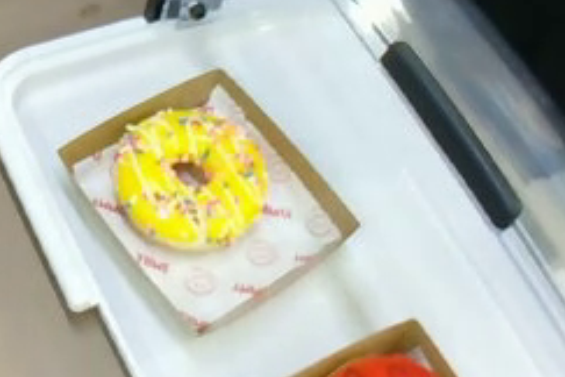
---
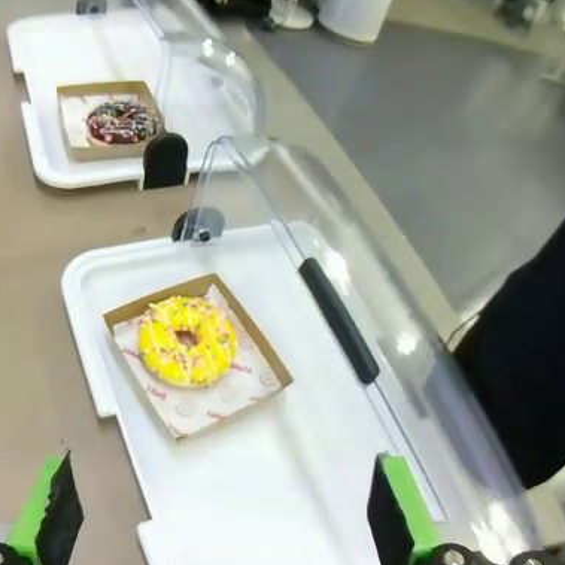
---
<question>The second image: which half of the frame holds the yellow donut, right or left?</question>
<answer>Left.</answer>
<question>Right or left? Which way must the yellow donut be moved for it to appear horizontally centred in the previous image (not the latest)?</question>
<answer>Right.</answer>
